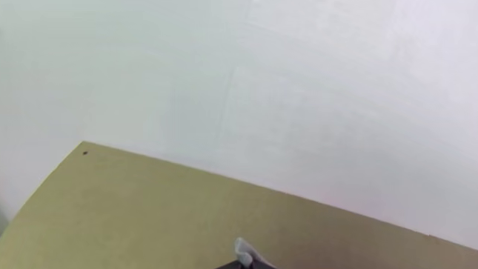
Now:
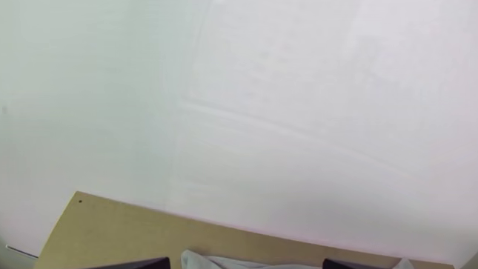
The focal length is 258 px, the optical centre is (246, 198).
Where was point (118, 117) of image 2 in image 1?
[149, 13]
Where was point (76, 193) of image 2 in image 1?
[82, 143]
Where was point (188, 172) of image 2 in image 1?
[255, 102]
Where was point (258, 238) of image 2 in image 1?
[347, 217]
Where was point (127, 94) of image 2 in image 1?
out of view
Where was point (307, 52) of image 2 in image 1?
out of view
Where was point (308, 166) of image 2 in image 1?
[425, 109]
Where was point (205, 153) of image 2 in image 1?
[285, 71]
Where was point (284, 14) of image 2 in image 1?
out of view
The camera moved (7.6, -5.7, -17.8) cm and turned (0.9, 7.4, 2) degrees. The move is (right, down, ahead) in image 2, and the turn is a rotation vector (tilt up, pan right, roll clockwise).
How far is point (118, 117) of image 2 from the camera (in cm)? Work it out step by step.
Same point in image 1: (149, 13)
Lens distortion: too large to triangulate
Depth ≈ 37.4 cm
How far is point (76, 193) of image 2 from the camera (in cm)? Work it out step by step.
Same point in image 1: (82, 143)
Lens distortion: too large to triangulate
Depth ≈ 46.4 cm
